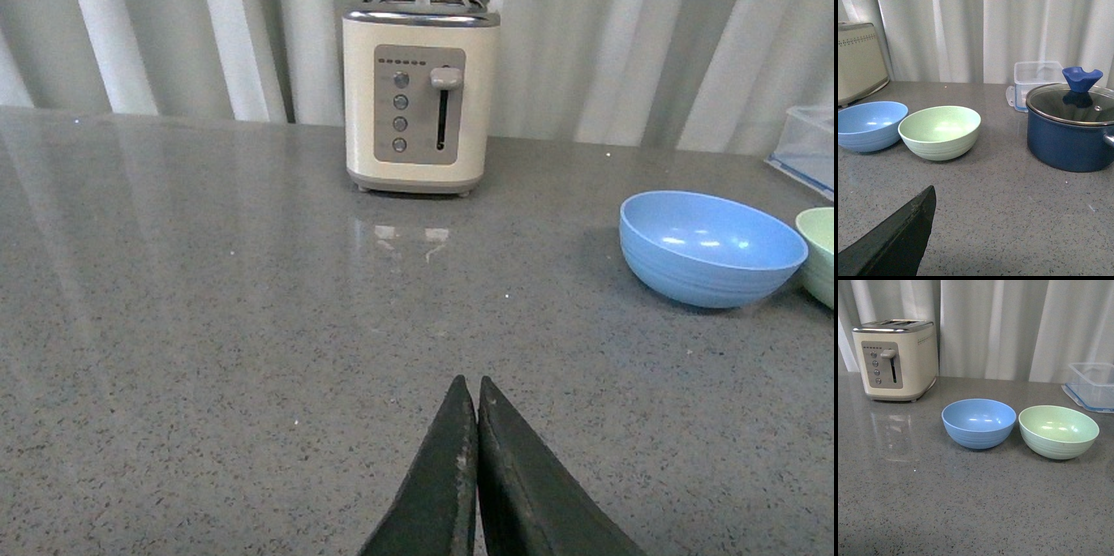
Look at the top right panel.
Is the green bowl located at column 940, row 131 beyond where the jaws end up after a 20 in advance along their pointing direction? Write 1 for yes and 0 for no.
0

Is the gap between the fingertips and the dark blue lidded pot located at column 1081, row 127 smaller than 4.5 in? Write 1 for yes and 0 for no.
0

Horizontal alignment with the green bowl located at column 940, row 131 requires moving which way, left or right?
left

